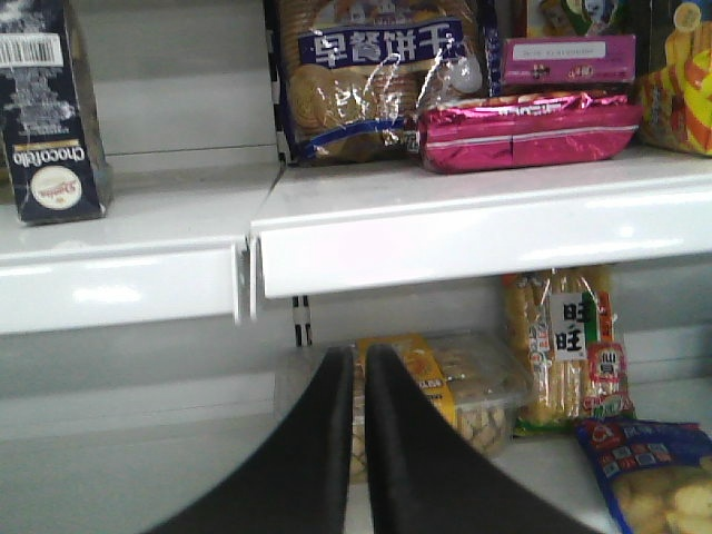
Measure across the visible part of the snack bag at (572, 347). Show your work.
True size ≈ 10.6 cm
Edge pixels: (515, 354), (620, 343)
Size in the image = √((620 − 515)² + (354 − 343)²) = 106 px
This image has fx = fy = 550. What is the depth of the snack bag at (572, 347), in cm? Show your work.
Distance = focal length × true size ÷ size in the image = 550 × 10.6 ÷ 106 = 55.0 cm
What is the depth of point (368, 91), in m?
0.465
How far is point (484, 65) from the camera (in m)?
0.492
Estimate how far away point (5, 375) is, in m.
0.612
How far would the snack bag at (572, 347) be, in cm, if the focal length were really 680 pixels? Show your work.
Distance = focal length × true size ÷ size in the image = 680 × 10.6 ÷ 106 = 68.0 cm
